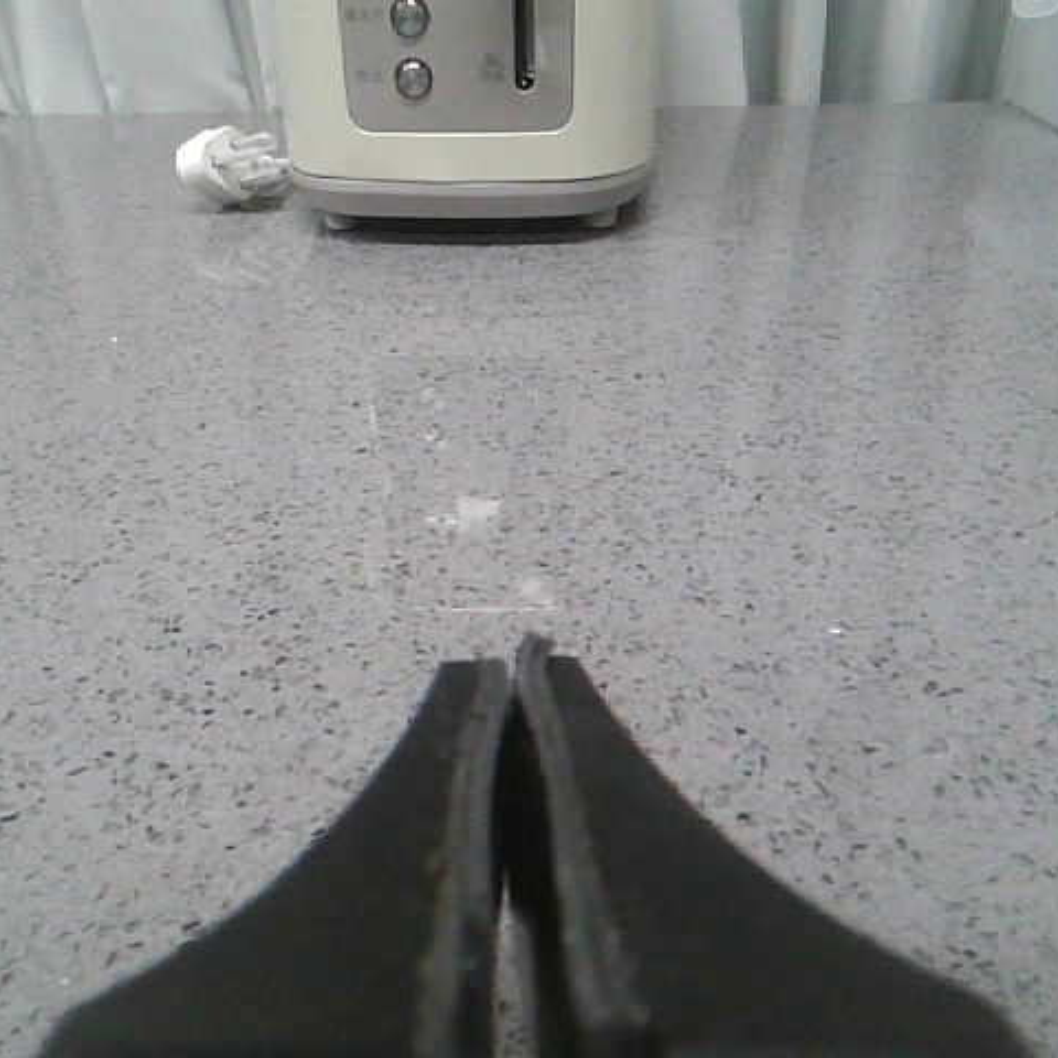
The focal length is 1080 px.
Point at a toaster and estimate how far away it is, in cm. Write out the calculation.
Location: (428, 109)
Edges: (285, 113), (653, 113)
Apparent size = 653 − 285 = 368 px
Actual size ≈ 14.1 cm
Distance from the camera = focal length × actual size ÷ apparent size = 1080 × 14.1 ÷ 368 = 41.4 cm
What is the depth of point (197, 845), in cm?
17.5
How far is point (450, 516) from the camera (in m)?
0.26
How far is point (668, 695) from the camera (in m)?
0.20
